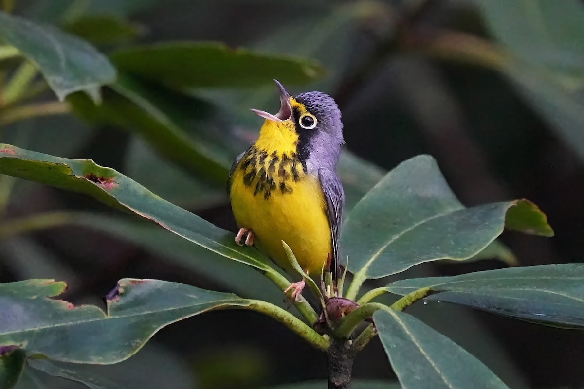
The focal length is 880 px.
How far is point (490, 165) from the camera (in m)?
0.584
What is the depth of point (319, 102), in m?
0.429
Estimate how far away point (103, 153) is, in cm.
56.7
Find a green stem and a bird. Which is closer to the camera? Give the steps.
Green stem: pixel (371, 310), depth ≈ 31.7 cm
Bird: pixel (292, 185), depth ≈ 39.8 cm
Comparison: 31.7 < 39.8
Closer to the camera: green stem
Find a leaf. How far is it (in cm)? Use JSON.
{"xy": [211, 66], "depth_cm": 44.3}
